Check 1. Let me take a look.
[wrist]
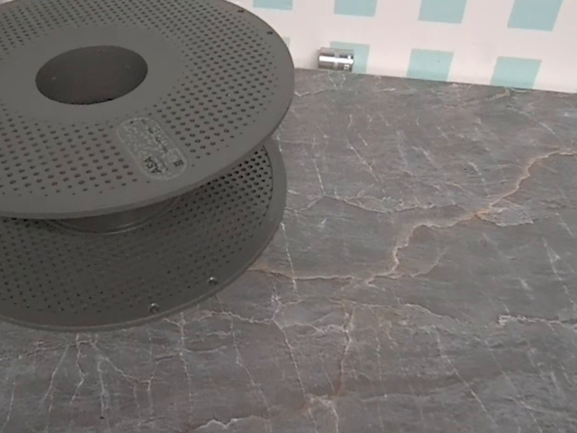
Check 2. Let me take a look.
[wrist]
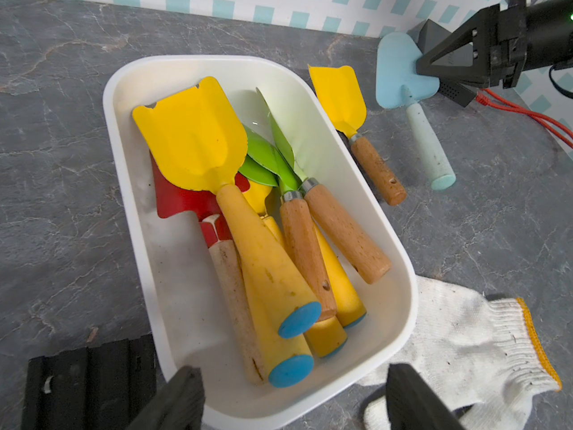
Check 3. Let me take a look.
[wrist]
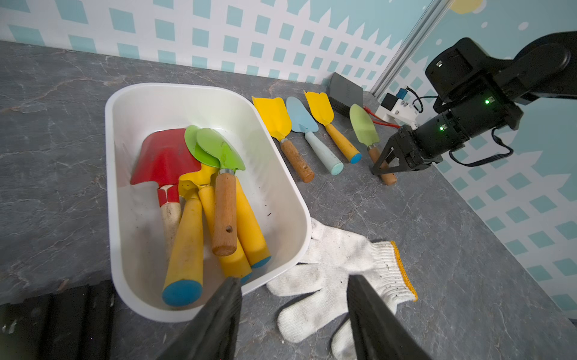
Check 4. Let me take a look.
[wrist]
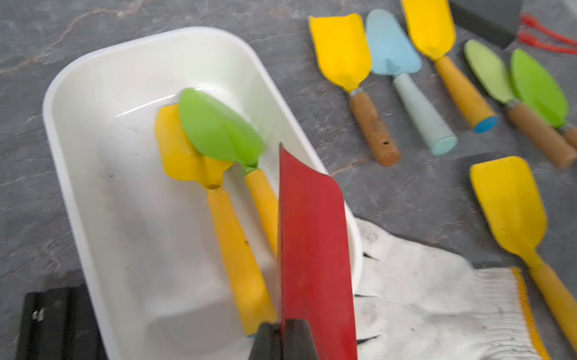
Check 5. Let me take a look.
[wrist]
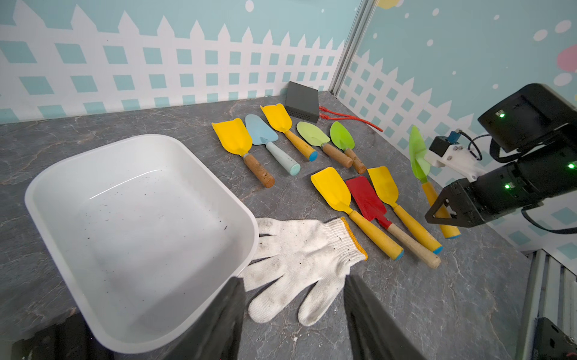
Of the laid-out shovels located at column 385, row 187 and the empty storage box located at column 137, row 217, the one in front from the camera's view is the empty storage box.
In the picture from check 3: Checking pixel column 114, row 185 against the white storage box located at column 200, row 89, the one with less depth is pixel column 114, row 185.
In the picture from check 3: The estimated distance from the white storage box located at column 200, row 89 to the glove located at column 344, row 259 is 285 mm.
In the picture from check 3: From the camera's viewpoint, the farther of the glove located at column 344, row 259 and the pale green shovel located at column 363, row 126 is the pale green shovel.
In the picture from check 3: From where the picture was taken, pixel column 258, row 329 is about 195 mm away.
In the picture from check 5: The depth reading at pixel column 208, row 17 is 432 mm.
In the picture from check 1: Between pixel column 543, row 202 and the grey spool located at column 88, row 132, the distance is 237 mm.
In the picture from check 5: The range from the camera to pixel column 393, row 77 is 649 mm.
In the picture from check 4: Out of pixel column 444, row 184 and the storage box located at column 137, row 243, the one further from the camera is pixel column 444, row 184.
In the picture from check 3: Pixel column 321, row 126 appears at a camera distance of 454 mm.
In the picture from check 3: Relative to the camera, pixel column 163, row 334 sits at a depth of 169 mm.
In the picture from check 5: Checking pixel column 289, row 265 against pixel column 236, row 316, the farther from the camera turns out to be pixel column 289, row 265.
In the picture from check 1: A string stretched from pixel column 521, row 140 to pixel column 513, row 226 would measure 76 mm.
